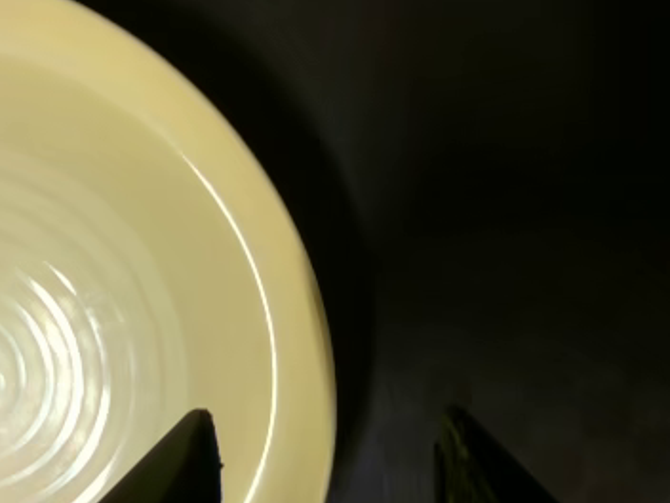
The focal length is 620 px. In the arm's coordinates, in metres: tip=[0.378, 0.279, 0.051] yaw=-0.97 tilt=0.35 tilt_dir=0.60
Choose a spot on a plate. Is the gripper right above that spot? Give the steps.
Plate: pixel (12, 282)
Spot straight below the gripper: (314, 370)
Gap right in the image ≈ -0.073 m
Gap up in the image ≈ 0.019 m
Image right, in the arm's axes = (cos(yaw), sin(yaw)) = (cos(-0.97), sin(-0.97)) = (0.565, -0.825)
Image up, in the arm's axes = (-sin(yaw), cos(yaw)) = (0.825, 0.565)
Move = gap right × image right + gap up × image up = -0.073 × (0.565, -0.825) + 0.019 × (0.825, 0.565) = (-0.026, 0.071) m
New position = tip + move = (0.378, 0.279) + (-0.026, 0.071) = (0.352, 0.350) m
Length of the move = √((-0.026)² + 0.071²) = 0.076 m
Lined up (within 0.02 m)? 0.076 ≥ 0.02, so no
